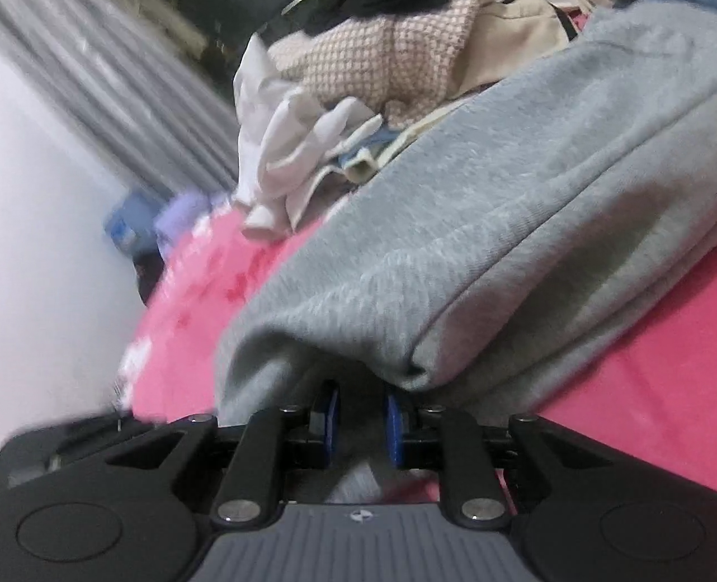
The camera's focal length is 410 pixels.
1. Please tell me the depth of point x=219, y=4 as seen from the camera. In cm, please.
Approximately 257.4 cm.
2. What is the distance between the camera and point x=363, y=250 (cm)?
Depth: 27.2 cm.
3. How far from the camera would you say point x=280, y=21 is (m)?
About 2.723 m.
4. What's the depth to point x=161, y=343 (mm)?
575 mm, roughly.
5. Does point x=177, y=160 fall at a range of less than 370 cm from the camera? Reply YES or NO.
YES
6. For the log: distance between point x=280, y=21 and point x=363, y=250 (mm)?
3268 mm
